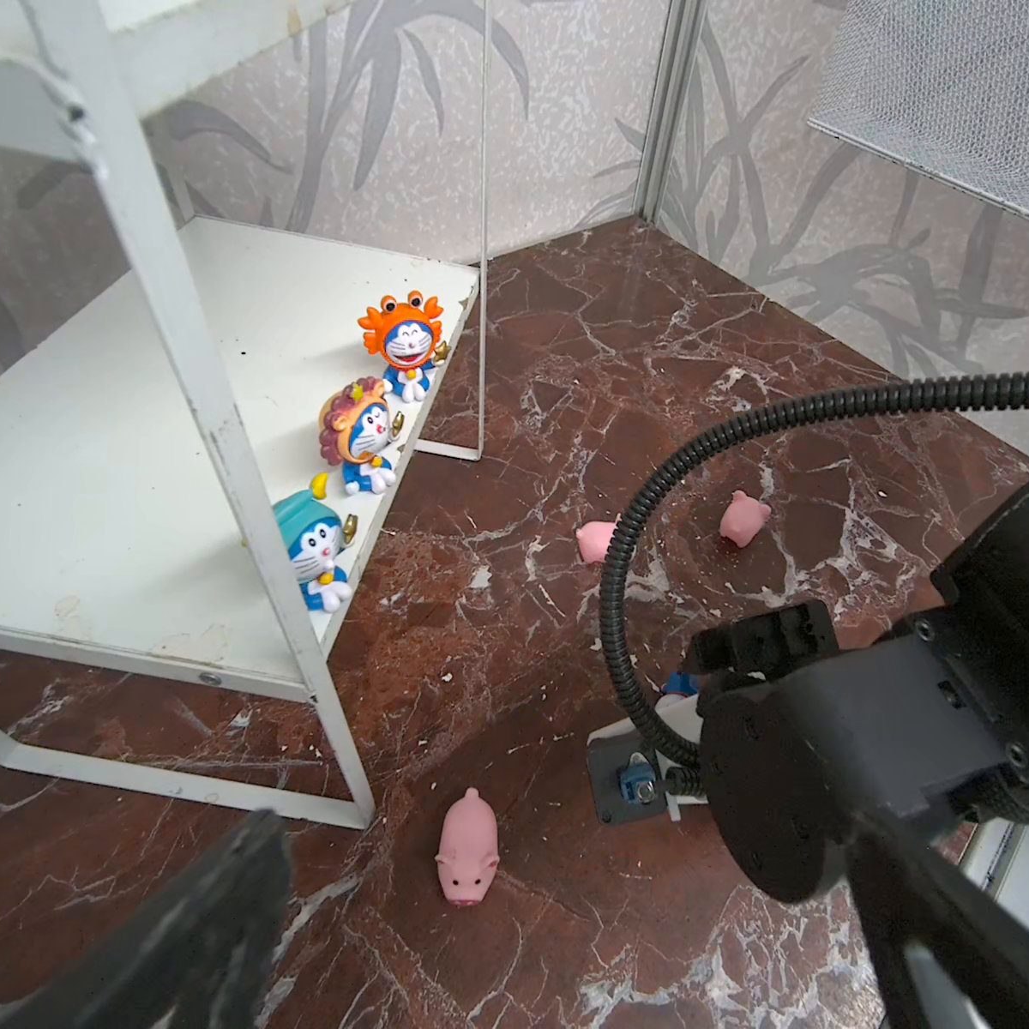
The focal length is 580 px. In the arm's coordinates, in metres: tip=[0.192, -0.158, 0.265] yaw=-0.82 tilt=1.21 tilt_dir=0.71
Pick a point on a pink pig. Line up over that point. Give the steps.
Pink pig: at (467, 855)
Spot straight below the gripper: (501, 1006)
Offset right in the picture ≈ -0.022 m
Offset up in the picture ≈ 0.056 m
Picture right, in the arm's axes = (cos(yaw), sin(yaw)) = (cos(-0.82), sin(-0.82)) = (0.682, -0.731)
Picture up, in the arm's axes = (-sin(yaw), cos(yaw)) = (0.731, 0.682)
Move = offset right × picture right + offset up × picture up = -0.022 × (0.682, -0.731) + 0.056 × (0.731, 0.682) = (0.026, 0.054) m
Target = tip + move = (0.192, -0.158) + (0.026, 0.054) = (0.218, -0.104) m
Length of the move = √(0.026² + 0.054²) = 0.060 m
Lined up before moving (within 0.02 m)? 0.060 ≥ 0.02, so no
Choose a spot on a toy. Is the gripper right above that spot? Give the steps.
Toy: at (399, 327)
Spot straight below the gripper: (501, 1006)
Offset right in the picture ≈ -0.074 m
Offset up in the picture ≈ 0.226 m
Picture right, in the arm's axes = (cos(yaw), sin(yaw)) = (cos(-0.82), sin(-0.82)) = (0.682, -0.731)
Picture up, in the arm's axes = (-sin(yaw), cos(yaw)) = (0.731, 0.682)
Move = offset right × picture right + offset up × picture up = -0.074 × (0.682, -0.731) + 0.226 × (0.731, 0.682) = (0.115, 0.208) m
Target = tip + move = (0.192, -0.158) + (0.115, 0.208) = (0.307, 0.050) m
Length of the move = √(0.115² + 0.208²) = 0.238 m
Lined up (within 0.02 m)? 0.238 ≥ 0.02, so no
